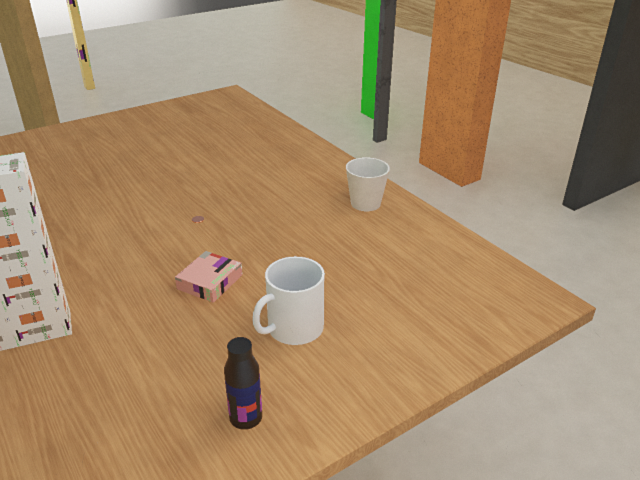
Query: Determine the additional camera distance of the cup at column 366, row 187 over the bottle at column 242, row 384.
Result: approximately 45.9 centimeters
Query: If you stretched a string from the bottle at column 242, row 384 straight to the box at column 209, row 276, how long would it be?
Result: approximately 30.9 centimeters
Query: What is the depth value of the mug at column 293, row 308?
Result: approximately 90.0 centimeters
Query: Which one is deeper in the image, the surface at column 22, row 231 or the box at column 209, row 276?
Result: the box at column 209, row 276
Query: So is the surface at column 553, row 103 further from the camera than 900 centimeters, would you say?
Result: no
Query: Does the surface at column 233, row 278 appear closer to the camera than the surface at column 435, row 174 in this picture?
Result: yes
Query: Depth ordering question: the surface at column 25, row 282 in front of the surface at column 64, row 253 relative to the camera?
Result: yes
